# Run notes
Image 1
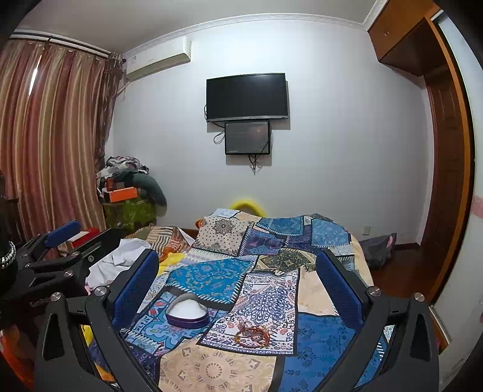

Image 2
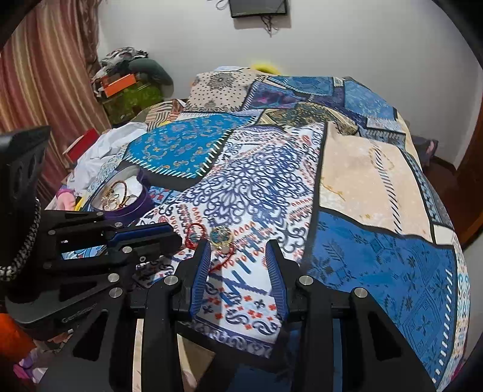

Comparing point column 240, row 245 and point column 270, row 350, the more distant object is point column 240, row 245.
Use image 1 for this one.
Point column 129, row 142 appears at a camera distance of 192 cm.
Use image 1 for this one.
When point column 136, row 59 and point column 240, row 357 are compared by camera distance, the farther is point column 136, row 59.
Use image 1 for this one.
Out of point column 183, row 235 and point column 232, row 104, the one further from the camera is point column 232, row 104.
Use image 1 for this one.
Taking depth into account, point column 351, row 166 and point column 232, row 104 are 120 cm apart.
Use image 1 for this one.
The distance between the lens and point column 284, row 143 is 155 cm.
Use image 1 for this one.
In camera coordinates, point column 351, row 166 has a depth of 144 cm.
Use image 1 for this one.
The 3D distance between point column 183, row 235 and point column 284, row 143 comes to 113 cm.
